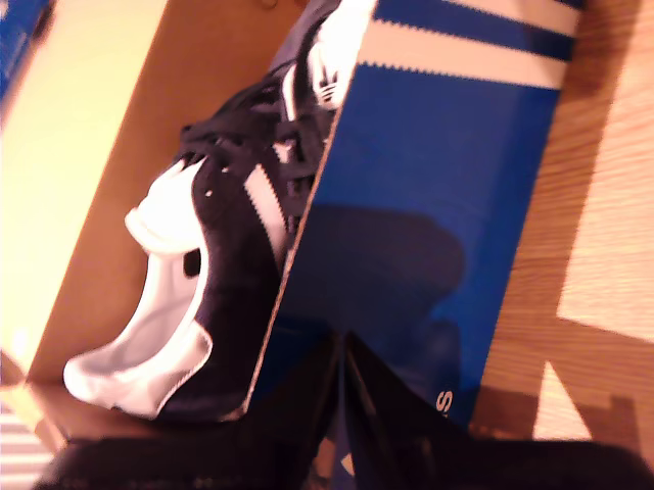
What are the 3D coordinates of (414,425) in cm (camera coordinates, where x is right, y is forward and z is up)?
(1.4, 8.2, -3.2)

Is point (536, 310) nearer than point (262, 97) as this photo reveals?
Yes

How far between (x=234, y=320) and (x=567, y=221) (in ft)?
0.499

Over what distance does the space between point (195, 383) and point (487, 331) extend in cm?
13.5

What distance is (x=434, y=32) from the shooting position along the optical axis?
13.7 centimetres

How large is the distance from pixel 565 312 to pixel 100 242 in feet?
0.768

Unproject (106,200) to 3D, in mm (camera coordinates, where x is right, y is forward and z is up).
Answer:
(-125, 258, 25)

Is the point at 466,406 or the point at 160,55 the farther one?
the point at 160,55

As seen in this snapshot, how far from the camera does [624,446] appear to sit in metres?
0.154

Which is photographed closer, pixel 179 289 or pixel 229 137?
pixel 229 137

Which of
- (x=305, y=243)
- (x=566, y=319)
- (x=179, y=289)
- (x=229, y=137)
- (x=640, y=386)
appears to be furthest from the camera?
(x=179, y=289)

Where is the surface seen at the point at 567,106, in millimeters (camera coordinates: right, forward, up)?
(103, 204, 61)

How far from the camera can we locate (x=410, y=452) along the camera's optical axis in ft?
0.202

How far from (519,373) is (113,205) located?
0.223 m

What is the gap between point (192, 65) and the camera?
27.6cm

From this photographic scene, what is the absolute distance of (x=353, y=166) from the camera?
0.413 ft

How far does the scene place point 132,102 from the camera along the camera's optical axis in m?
0.257

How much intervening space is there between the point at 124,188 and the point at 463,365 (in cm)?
20.3

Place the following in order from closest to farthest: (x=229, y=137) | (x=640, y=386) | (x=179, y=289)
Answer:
(x=640, y=386) < (x=229, y=137) < (x=179, y=289)

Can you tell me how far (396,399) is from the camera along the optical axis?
0.091 m

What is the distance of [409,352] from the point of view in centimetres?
15.7

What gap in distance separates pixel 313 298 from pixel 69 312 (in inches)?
7.49

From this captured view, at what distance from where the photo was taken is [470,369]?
0.611ft
